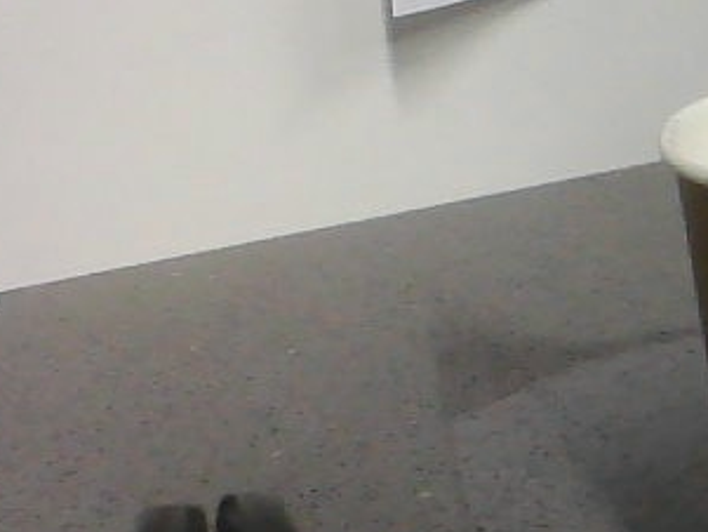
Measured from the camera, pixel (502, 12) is 66.4 centimetres away.
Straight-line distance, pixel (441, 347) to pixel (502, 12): 25.6 centimetres.
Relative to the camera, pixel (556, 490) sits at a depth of 36.4 centimetres.
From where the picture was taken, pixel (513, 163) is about 68.9 centimetres away.
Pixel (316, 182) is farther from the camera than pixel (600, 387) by 24.5 centimetres.
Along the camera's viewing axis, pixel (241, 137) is 66.0 centimetres out.
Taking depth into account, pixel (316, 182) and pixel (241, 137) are 5.1 centimetres apart.
